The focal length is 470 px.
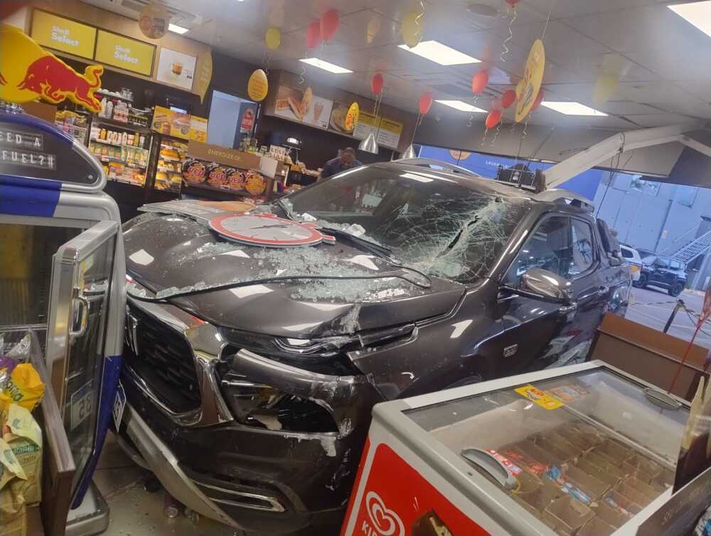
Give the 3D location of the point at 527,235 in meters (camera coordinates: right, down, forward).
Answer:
(0.87, -0.16, 2.36)

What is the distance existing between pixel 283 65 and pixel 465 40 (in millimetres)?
4860

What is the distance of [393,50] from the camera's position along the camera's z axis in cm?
616

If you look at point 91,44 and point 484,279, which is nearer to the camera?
point 484,279

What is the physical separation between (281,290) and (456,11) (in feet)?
12.6

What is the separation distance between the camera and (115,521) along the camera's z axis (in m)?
1.75

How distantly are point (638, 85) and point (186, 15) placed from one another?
5.85 m

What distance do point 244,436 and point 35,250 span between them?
104cm

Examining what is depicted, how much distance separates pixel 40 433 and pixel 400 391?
108 centimetres

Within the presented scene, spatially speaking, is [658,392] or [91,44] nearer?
[658,392]

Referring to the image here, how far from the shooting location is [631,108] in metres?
6.30

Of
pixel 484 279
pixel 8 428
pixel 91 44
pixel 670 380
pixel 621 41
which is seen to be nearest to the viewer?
pixel 8 428

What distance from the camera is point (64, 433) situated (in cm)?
104

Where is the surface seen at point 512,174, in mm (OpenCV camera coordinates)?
(1755, -1046, 5195)

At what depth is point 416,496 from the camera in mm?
1077

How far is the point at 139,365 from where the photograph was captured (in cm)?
177

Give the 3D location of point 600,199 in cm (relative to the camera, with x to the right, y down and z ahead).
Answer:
(436, -121, 830)

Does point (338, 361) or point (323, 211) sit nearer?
point (338, 361)

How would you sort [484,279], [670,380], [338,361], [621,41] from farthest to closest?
[621,41]
[670,380]
[484,279]
[338,361]

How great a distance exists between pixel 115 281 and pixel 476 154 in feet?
34.2

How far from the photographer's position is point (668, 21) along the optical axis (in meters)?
3.67

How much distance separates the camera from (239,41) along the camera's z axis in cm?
776

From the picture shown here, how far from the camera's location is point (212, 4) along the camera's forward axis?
5793mm
